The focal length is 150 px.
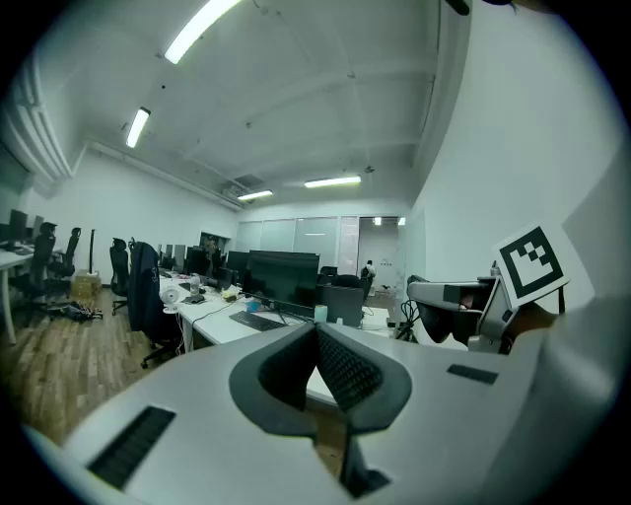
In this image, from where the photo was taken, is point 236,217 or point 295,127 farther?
point 236,217

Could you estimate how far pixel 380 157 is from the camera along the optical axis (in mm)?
3407

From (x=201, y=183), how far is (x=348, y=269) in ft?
18.480

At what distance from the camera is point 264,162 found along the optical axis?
3.819 meters

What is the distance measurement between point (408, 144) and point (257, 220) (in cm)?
525.9

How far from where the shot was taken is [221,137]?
2.785m

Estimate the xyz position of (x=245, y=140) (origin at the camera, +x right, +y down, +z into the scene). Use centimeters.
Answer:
(-173.7, -277.6, 301.8)

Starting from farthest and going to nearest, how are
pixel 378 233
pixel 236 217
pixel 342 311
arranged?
pixel 236 217
pixel 378 233
pixel 342 311

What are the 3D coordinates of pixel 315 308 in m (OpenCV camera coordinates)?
(0.002, 0.401, 1.013)

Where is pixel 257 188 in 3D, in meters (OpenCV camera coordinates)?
(-2.212, -2.403, 5.257)

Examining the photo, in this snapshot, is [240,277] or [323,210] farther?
[323,210]

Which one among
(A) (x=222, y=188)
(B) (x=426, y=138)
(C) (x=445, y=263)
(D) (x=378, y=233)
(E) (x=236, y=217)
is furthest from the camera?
(E) (x=236, y=217)

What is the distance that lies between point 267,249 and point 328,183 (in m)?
2.971

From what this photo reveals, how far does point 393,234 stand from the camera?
400.8 cm

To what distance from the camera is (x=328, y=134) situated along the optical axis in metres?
2.870

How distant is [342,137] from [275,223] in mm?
3324

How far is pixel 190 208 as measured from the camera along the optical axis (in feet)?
13.442

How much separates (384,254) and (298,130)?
12.669 feet

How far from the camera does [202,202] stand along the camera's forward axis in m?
4.468

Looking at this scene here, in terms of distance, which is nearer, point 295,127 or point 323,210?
point 295,127

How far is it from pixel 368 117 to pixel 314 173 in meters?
2.401

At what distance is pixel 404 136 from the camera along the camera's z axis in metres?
2.493

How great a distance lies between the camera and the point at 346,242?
13.156 feet
